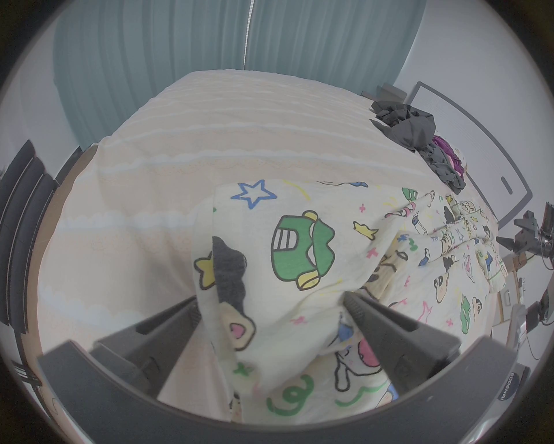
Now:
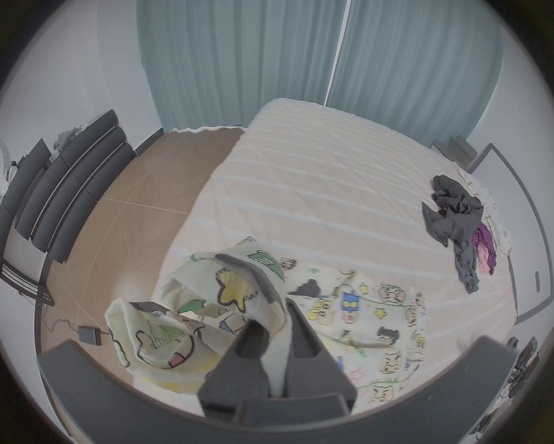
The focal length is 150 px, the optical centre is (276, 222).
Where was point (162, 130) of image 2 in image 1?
[80, 149]
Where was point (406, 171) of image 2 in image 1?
[343, 100]
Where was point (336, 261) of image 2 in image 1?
[293, 157]
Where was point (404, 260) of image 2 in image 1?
[384, 157]
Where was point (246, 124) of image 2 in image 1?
hidden
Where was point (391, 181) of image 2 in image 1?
[330, 102]
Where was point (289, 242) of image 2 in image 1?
[204, 149]
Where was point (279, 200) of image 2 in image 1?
[187, 120]
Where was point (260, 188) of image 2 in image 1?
[163, 119]
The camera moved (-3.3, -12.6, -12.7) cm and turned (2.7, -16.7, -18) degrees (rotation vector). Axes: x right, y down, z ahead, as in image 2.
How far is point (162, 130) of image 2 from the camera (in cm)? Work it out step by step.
Match in image 1: (80, 149)
Lens distortion: too large to triangulate
Depth ≈ 129.5 cm
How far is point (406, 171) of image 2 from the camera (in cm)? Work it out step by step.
Match in image 1: (343, 100)
Lens distortion: too large to triangulate
Depth ≈ 49.3 cm
